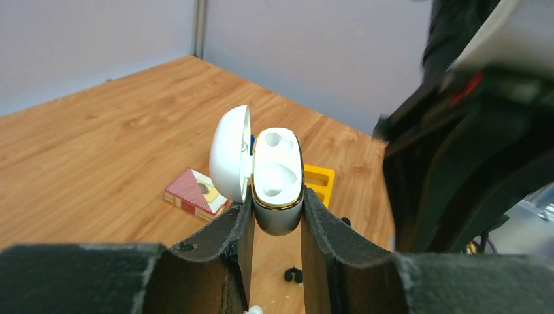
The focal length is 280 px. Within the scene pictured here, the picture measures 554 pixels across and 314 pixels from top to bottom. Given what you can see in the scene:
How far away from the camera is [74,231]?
36.1 centimetres

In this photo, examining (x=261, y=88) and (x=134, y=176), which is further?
(x=261, y=88)

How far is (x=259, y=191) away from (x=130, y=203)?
0.368 meters

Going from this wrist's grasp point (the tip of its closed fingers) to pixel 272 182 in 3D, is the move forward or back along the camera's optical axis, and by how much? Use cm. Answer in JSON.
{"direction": "back", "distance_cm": 2.9}

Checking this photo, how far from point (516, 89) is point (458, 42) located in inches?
2.10

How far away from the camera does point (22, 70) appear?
1.618ft

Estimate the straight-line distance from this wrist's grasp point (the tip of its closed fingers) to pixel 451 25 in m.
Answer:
0.140

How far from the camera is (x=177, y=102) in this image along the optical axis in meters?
0.644

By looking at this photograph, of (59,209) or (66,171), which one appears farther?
(66,171)

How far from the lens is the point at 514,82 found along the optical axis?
0.115 metres

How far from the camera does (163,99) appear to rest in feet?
2.090

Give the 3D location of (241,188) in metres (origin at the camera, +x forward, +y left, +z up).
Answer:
(0.113, 0.016, -0.012)

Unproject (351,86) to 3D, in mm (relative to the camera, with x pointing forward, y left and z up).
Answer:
(760, -188, 196)

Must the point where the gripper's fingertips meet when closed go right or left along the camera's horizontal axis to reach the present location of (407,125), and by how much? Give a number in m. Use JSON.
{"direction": "right", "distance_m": 0.078}

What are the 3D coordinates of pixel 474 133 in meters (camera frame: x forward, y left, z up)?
(0.121, -0.083, 0.011)

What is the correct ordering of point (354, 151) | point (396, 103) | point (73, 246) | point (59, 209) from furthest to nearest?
point (396, 103), point (354, 151), point (59, 209), point (73, 246)

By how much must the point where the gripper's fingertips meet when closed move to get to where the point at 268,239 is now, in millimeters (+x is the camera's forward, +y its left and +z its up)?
(277, 20, -103)

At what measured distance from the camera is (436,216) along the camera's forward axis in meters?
0.160

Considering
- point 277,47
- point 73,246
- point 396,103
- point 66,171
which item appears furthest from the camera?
point 277,47

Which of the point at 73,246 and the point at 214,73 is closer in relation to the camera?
the point at 73,246

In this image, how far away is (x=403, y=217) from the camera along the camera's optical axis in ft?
0.600

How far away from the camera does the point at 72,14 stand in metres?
0.525

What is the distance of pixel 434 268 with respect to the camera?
34mm

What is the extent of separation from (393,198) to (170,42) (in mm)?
782

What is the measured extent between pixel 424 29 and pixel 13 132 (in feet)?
2.690

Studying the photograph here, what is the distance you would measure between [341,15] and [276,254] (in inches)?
22.90

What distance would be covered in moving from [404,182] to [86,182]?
0.444m
